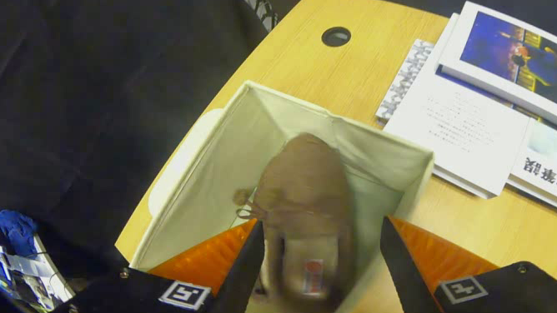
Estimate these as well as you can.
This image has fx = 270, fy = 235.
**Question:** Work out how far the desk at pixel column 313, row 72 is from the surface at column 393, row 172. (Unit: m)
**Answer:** Around 0.271 metres, point to point.

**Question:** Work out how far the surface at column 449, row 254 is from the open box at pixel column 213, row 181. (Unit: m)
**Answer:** Around 0.238 metres, point to point.

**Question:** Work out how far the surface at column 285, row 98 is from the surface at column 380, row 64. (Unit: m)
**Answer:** Around 0.267 metres, point to point.

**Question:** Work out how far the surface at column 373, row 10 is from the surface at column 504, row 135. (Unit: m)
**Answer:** Around 0.406 metres, point to point.

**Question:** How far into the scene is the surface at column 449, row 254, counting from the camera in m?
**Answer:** It's roughly 0.094 metres from the lens.

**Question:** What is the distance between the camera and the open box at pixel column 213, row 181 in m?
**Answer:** About 0.287 metres from the camera.

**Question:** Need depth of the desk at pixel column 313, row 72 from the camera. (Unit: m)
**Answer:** The depth is 0.453 metres.

